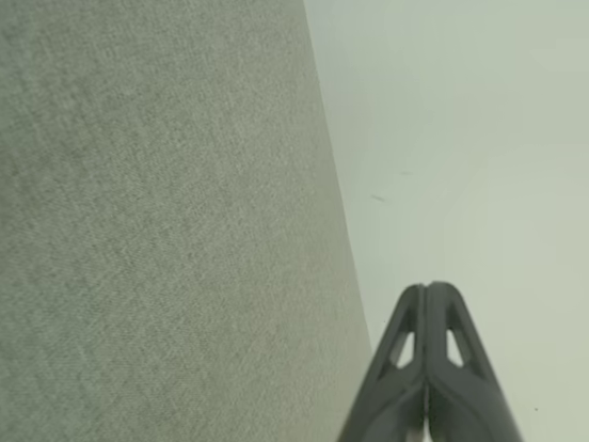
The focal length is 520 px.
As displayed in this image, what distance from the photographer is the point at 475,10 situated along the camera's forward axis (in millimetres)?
458

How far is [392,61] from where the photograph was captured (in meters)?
0.501

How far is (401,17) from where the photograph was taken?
0.484 m

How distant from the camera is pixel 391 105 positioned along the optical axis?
515 mm

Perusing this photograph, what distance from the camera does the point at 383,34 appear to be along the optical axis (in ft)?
1.629
